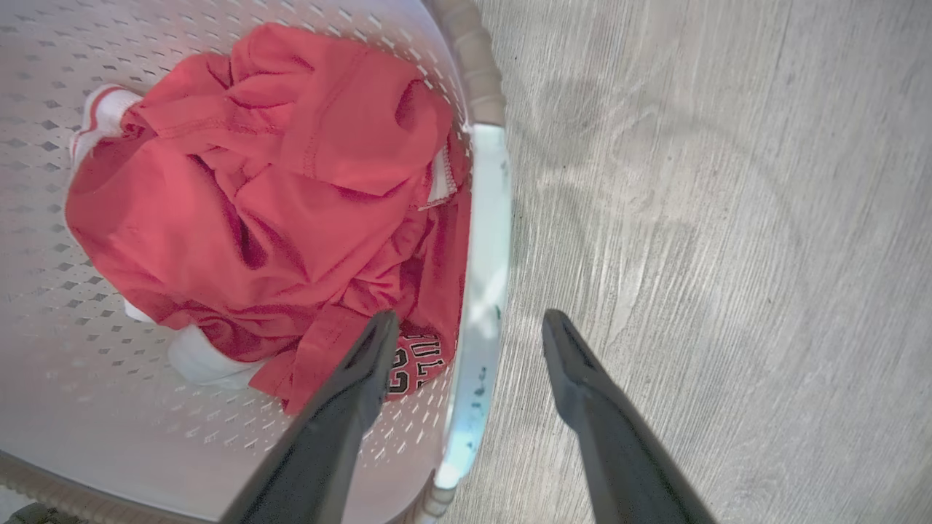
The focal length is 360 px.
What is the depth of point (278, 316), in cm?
21.8
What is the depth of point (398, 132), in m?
0.170
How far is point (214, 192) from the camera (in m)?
0.206
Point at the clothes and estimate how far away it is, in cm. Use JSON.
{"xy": [291, 190], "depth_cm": 18.8}
